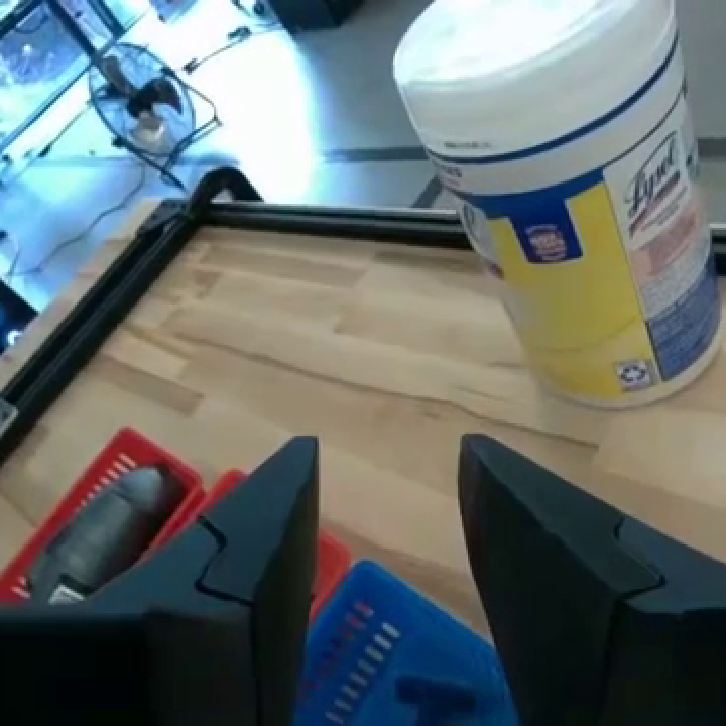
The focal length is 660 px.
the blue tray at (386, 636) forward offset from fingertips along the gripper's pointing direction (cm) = 16
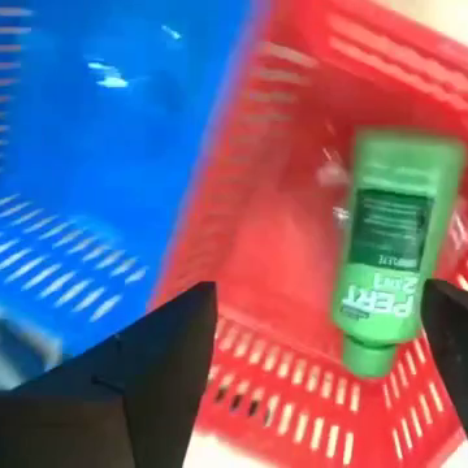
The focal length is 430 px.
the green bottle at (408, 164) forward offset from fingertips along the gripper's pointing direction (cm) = 4
